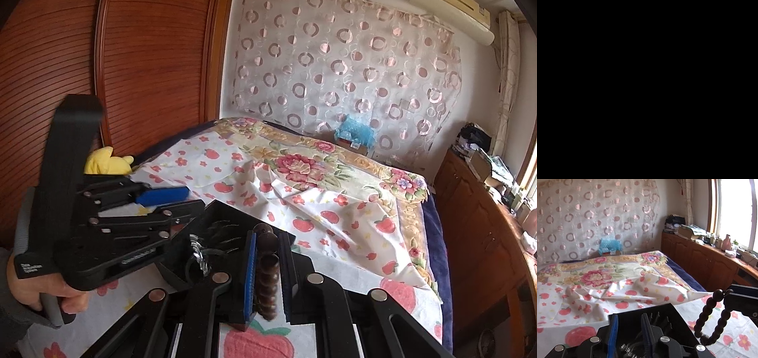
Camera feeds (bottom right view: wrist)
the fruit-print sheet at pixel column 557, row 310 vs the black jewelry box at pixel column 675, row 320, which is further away I'd go with the fruit-print sheet.
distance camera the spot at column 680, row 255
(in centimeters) That's 188.3 centimeters.
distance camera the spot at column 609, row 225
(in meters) That's 1.800 meters.
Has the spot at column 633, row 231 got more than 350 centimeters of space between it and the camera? No.
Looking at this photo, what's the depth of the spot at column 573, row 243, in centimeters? 161.0 centimeters.
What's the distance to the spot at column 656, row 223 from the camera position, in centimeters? Around 210.4 centimeters.
